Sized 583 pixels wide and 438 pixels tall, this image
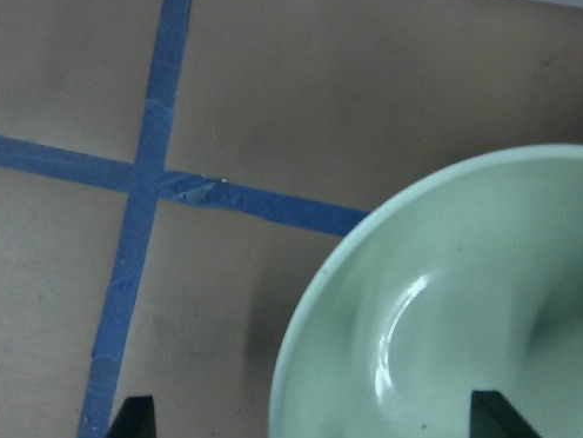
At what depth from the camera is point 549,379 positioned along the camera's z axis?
0.19 m

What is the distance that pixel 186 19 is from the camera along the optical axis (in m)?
0.18

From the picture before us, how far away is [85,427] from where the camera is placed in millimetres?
189

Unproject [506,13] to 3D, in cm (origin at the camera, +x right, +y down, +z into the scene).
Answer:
(7.1, -6.8, 18.4)

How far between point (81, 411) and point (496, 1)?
198 millimetres

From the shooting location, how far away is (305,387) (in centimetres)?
15.1

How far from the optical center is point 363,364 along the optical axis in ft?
0.60

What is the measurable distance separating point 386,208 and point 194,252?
7.9 cm

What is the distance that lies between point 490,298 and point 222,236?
0.302 ft

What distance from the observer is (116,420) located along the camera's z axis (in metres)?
0.13

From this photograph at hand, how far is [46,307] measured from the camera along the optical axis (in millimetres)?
186

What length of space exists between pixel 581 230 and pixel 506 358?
0.05 meters

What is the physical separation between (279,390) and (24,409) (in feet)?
0.35

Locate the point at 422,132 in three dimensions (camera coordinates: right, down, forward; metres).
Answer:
(0.044, -0.029, 0.186)

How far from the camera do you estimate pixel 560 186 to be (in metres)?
0.15

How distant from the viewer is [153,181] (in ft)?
0.60

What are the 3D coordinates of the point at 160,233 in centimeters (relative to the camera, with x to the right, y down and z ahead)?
(-4.5, 0.5, 18.5)

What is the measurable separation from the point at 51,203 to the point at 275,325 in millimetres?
87
